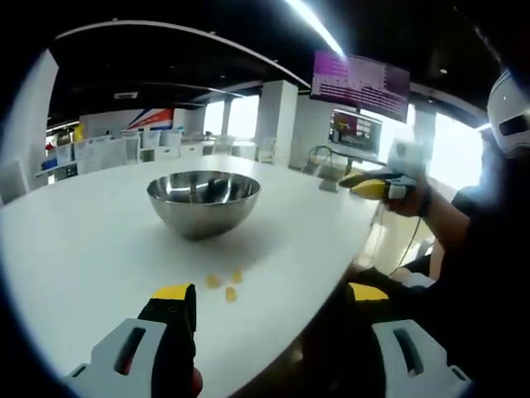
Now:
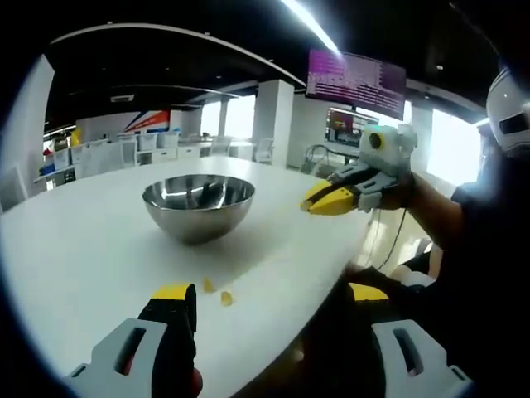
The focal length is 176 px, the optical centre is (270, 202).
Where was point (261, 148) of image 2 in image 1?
[263, 148]
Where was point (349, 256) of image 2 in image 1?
[351, 257]
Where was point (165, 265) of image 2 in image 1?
[167, 260]
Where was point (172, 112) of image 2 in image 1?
[176, 110]
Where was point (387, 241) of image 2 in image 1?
[388, 244]
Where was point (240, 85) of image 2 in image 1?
[244, 85]
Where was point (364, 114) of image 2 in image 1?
[368, 115]
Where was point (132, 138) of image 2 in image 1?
[136, 135]
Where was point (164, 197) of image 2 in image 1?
[168, 192]
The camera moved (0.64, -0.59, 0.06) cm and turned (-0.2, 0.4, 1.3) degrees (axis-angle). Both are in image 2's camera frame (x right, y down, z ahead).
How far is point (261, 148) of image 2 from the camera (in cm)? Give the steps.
Match in image 1: (263, 148)
Lens distortion: small
With the camera's turn undone = (263, 148) rotated by (0.2, -0.4, -1.3) degrees = (261, 147)
Disparity in y = 147 - 148 = -1 px, too small to triangulate
Estimated depth ≈ 352.4 cm
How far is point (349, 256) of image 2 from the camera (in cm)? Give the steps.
Match in image 1: (351, 257)
Lens distortion: too large to triangulate
Estimated depth ≈ 28.2 cm
